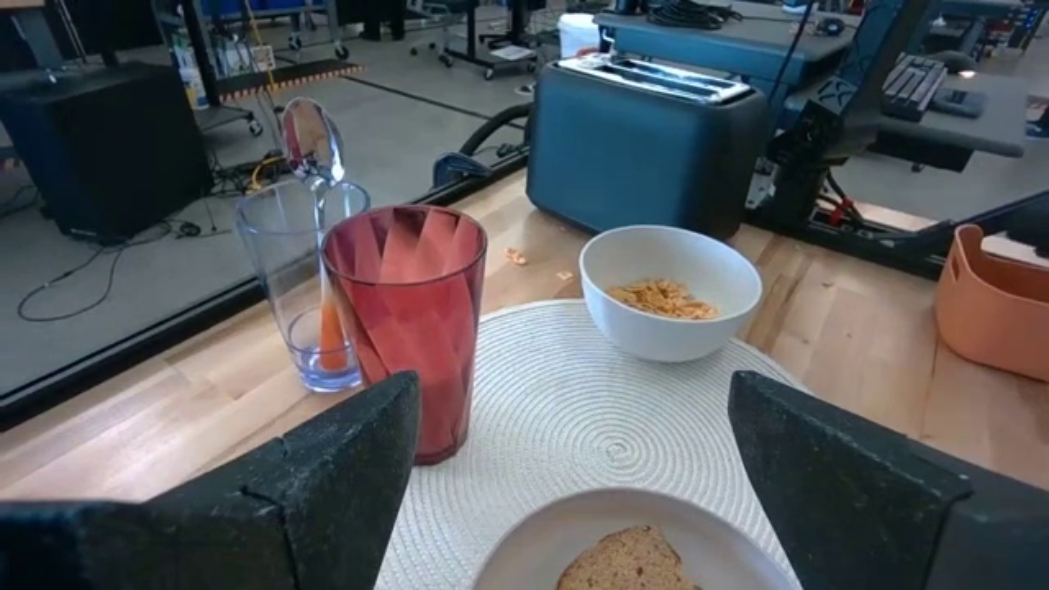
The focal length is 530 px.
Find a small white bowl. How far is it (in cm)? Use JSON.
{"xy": [635, 253], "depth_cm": 49.9}
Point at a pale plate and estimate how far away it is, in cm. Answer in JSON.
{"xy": [566, 526], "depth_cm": 31.7}
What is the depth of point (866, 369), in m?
0.458
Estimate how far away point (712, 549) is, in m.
0.305
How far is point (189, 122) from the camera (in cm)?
238.3
